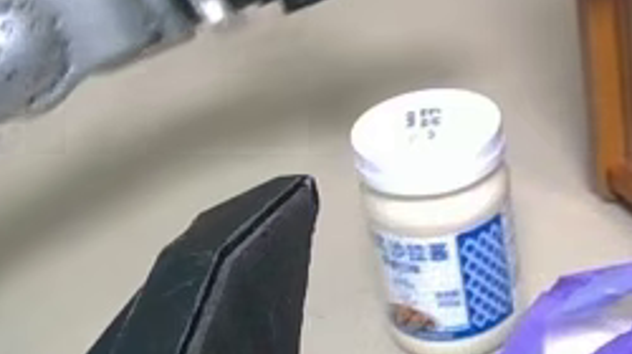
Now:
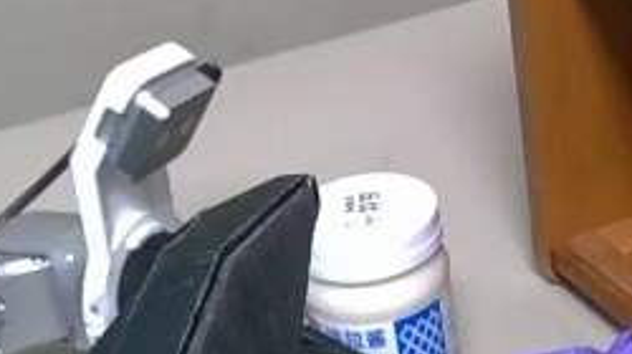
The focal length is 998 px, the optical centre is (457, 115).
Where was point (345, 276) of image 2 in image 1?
[407, 190]
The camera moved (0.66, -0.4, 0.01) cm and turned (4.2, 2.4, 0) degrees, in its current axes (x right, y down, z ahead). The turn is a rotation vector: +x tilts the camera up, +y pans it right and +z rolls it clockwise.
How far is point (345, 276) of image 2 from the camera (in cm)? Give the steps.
Same point in image 1: (407, 190)
Lens distortion: small
Without the rotation = (407, 190) rotated by (-4.2, -2.4, 0) degrees = (364, 264)
Disparity in x = 364 - 345 = 19 px
Pixels from centre = 364 - 457 = -93 px
Depth = (focal length * move right - pixels from centre * move ahead) / disparity = (998 * 0.66 - (-93) * 0.01) / 19 = (658.68 - (-0.93)) / 19 = 659.61 / 19 = 34.7 cm
